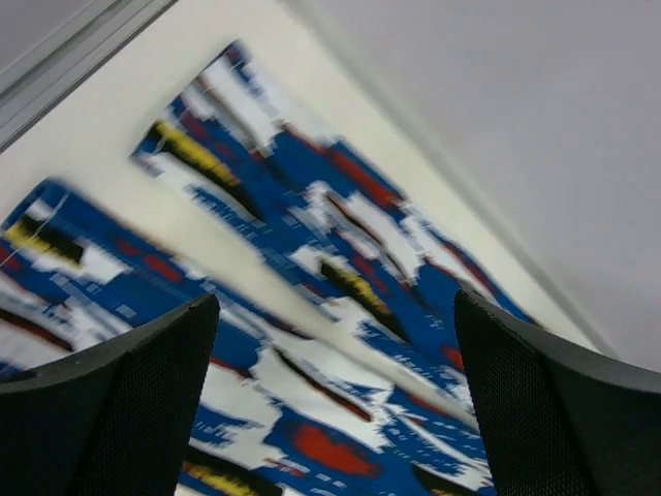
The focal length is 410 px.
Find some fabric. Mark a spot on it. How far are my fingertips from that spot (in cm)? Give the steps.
Where the fingertips would meet: at (331, 300), depth ≈ 14.9 cm
Fabric: at (294, 421), depth ≈ 39.9 cm
Ahead = object depth - fingertip depth = 39.9 - 14.9 = 25.0 cm
Right of the fingertips ≈ -3.9 cm
Down from the fingertips ≈ 15.1 cm
Straight-line distance = √(ahead² + right² + down²) = √(25.0² + (-3.9)² + 15.1²) = 29.5 cm
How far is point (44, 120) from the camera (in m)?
0.32
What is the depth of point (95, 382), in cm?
7.5
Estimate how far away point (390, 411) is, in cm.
45.1
